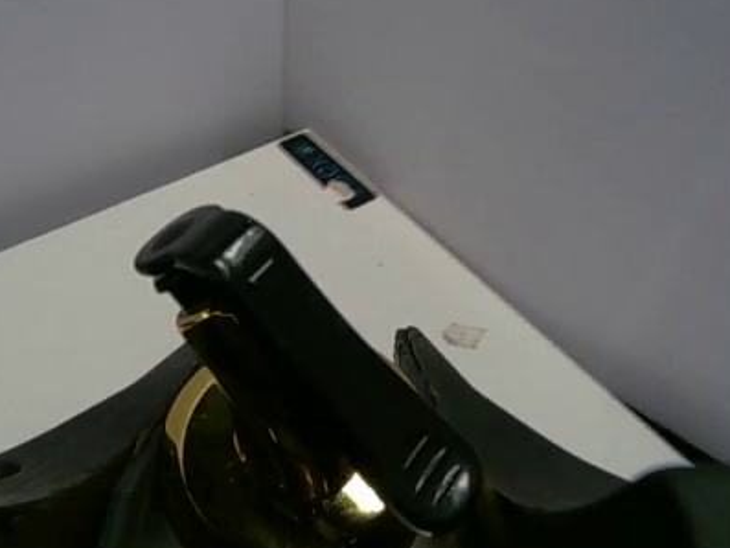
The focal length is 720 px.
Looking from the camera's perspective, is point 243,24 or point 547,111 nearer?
point 547,111

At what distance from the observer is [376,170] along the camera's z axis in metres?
0.638

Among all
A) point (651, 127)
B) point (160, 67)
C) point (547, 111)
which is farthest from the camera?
point (160, 67)

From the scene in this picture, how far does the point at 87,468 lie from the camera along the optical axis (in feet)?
0.251

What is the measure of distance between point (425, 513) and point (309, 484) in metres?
0.021

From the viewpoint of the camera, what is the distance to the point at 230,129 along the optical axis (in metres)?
0.677

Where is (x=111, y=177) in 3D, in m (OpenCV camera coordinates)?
(-0.221, -0.084, 0.617)

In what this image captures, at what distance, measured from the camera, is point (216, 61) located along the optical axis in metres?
0.618

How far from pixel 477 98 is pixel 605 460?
0.264m

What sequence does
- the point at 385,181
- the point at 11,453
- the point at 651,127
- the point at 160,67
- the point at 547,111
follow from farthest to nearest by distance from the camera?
the point at 385,181
the point at 160,67
the point at 547,111
the point at 651,127
the point at 11,453

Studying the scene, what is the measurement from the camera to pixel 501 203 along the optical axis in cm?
54.5

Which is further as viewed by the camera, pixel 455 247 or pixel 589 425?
pixel 455 247

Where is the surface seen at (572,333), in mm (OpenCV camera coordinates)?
(156, 45, 548)

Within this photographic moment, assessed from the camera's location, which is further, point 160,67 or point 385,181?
point 385,181

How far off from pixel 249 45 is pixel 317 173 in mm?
128

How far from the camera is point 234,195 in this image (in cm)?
61.6

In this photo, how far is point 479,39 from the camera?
494 mm

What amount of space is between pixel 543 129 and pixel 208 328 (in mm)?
446

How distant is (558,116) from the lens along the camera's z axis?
18.73 inches

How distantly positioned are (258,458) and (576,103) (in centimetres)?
41.8

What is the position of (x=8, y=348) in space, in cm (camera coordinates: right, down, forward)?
(-24.6, 5.1, 48.8)

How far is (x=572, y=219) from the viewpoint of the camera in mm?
504

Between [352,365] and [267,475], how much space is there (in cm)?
2.6
